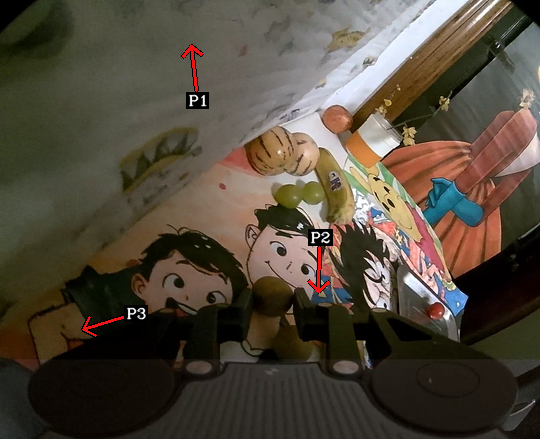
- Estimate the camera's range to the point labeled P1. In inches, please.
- 1.7 inches from the camera.
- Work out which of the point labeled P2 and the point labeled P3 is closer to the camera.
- That's the point labeled P3.
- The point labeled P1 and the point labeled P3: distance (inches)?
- That's roughly 4.9 inches.
